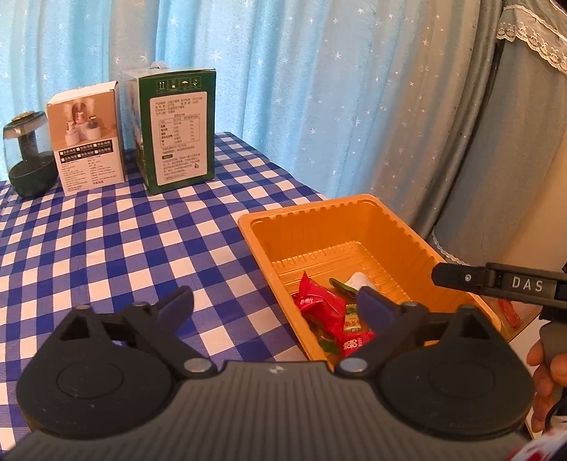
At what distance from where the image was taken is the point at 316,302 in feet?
0.796

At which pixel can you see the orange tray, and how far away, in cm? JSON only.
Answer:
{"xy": [354, 213], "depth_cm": 38.0}

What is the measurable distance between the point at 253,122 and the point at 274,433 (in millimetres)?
843

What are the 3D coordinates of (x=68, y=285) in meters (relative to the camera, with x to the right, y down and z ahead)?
(-0.271, 0.072, 0.250)

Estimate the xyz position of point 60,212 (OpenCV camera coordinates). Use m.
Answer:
(-0.395, -0.030, 0.348)

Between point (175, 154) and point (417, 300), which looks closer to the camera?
point (417, 300)

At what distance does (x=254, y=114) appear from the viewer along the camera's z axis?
2.537 feet

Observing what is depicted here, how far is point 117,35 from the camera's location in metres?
0.401

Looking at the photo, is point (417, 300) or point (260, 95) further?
point (260, 95)

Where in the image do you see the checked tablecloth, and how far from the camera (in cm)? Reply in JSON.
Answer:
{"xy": [105, 248], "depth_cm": 30.9}

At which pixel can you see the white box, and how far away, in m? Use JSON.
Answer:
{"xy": [87, 138], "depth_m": 0.358}

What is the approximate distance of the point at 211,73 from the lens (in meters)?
0.359

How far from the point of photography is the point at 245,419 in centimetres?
4.4

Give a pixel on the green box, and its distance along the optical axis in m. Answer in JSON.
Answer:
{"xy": [176, 131], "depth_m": 0.383}

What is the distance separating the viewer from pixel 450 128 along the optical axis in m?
0.902

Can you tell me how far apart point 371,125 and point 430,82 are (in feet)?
1.124

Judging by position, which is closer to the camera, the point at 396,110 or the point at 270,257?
the point at 270,257

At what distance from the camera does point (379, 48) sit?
2.282 feet

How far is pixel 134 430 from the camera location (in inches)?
1.37

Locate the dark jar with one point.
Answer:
[30,155]

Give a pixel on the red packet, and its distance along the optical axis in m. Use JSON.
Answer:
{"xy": [319, 309], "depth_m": 0.245}

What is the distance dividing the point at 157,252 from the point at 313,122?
67.2 centimetres

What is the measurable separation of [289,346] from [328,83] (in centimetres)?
75.6
